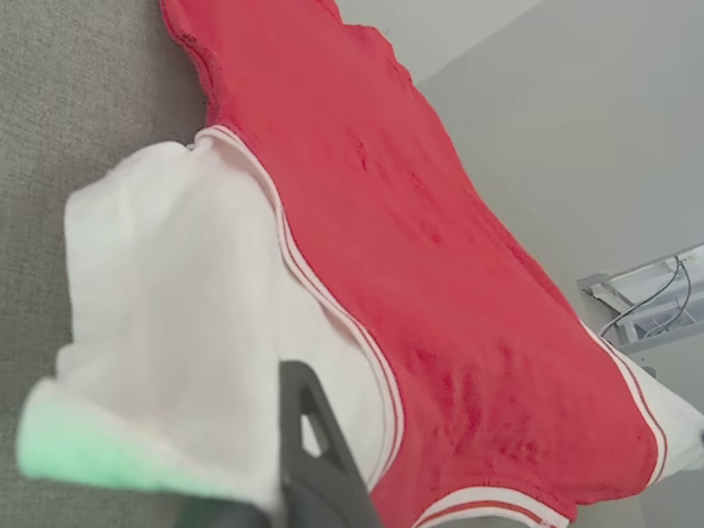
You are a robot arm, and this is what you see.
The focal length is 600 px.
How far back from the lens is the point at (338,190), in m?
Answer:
around 0.320 m
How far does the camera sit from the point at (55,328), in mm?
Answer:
around 183 mm
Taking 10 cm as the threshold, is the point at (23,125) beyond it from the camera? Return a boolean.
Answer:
true
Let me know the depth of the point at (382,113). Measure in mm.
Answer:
around 401 mm
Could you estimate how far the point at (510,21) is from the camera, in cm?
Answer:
around 72.2 cm
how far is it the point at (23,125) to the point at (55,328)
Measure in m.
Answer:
around 0.074 m
